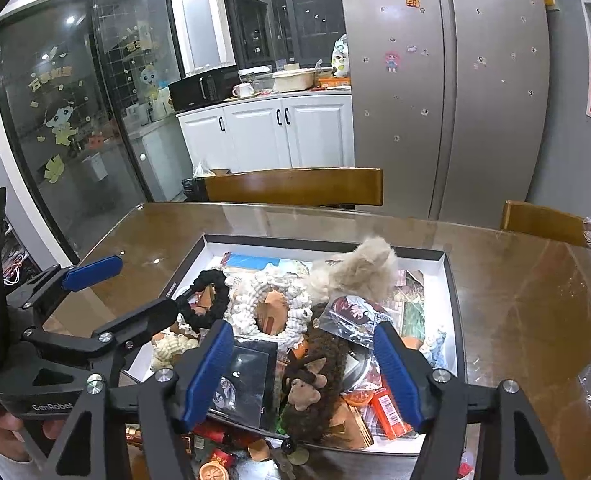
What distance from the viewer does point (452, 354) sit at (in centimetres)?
18.2

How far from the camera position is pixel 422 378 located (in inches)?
2.73

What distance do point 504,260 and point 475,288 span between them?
0.09 meters

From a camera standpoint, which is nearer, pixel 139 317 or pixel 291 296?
pixel 139 317

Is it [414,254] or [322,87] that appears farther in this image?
[322,87]

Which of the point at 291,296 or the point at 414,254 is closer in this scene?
the point at 291,296

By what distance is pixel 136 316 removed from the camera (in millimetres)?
111

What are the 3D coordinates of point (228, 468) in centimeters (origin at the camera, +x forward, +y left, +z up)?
(14.5, 5.8, -18.9)

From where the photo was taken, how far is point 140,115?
154.9 cm

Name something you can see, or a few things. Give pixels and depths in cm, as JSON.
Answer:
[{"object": "plush monkey", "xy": [307, 388], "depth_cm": 14.0}]

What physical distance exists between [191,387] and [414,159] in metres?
1.18

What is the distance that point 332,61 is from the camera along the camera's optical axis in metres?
1.33

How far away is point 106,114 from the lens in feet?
3.95

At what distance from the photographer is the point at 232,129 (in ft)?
5.44

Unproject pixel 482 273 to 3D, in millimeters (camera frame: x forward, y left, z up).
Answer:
(271, -247, -41)

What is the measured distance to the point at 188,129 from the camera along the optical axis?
174.7 cm

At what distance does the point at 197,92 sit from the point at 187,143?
459 mm

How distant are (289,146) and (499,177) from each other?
1275mm
